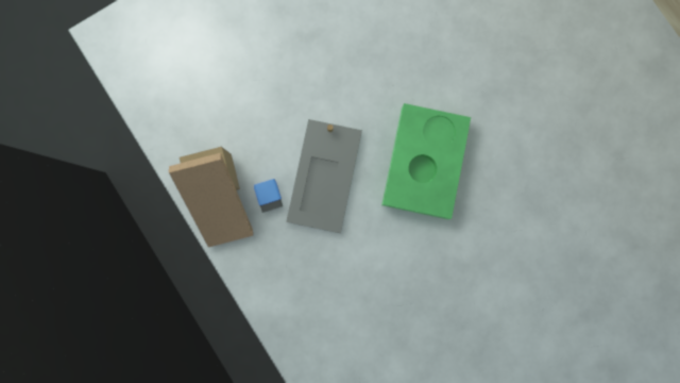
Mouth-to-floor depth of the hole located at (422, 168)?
0.019 meters.

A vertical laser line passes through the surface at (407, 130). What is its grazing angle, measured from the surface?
90 deg.

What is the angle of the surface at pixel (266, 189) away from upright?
90 deg.

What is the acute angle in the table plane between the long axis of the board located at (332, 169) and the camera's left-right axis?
78 deg.

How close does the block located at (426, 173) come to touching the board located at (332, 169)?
0.054 meters.

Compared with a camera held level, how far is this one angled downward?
85 deg.

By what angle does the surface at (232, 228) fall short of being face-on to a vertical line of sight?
46 deg.

